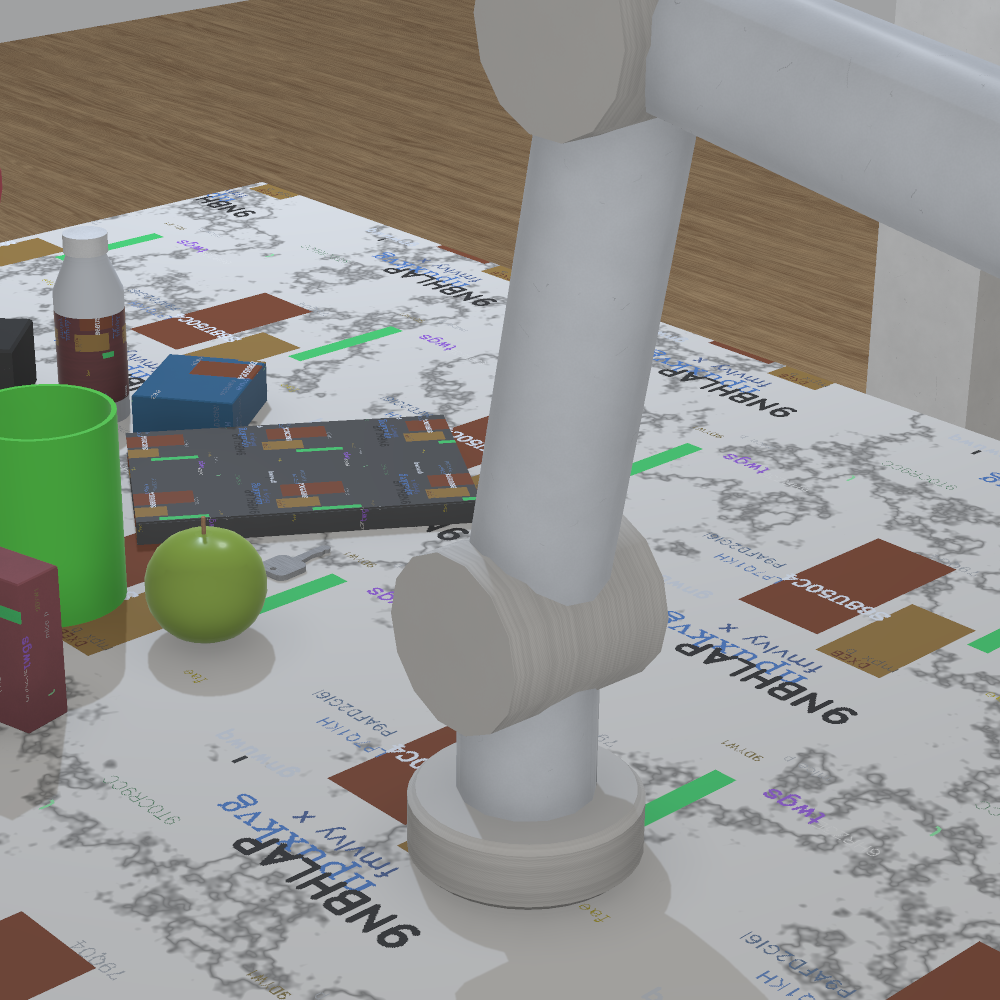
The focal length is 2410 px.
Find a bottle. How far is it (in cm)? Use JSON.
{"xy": [91, 318], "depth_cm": 161.2}
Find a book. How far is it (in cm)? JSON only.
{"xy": [299, 478], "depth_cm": 152.8}
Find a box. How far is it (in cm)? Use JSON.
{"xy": [199, 394], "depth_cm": 161.7}
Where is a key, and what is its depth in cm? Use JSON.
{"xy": [291, 564], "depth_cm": 143.7}
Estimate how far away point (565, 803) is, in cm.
111.7
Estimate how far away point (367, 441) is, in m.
1.585
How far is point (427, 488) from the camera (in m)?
1.516
